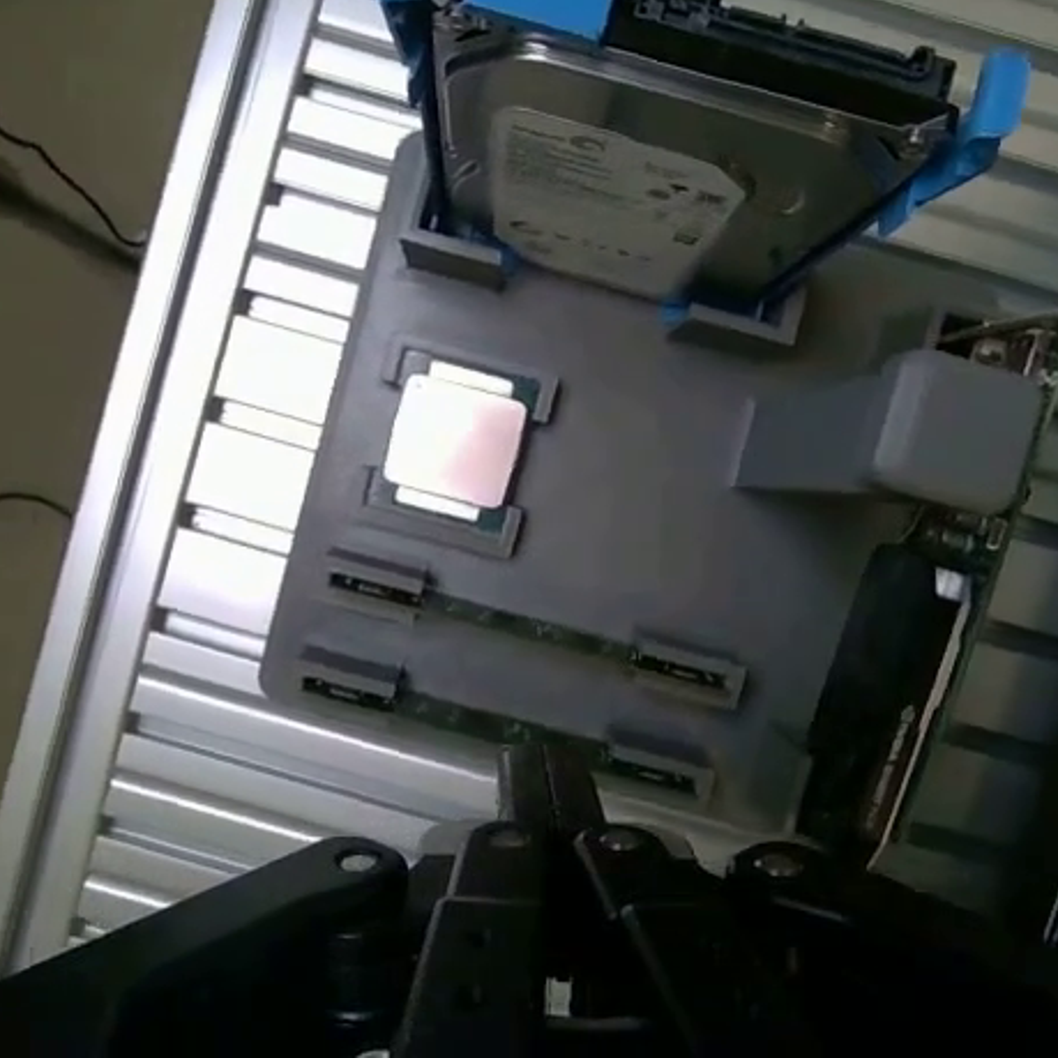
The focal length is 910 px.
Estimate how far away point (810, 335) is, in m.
0.314
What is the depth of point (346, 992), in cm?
9.8
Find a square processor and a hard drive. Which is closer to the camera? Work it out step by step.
Square processor: pixel (455, 434), depth: about 30.3 cm
Hard drive: pixel (685, 160), depth: about 19.5 cm
Depths: 19.5 < 30.3
Answer: hard drive
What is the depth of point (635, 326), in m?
0.313
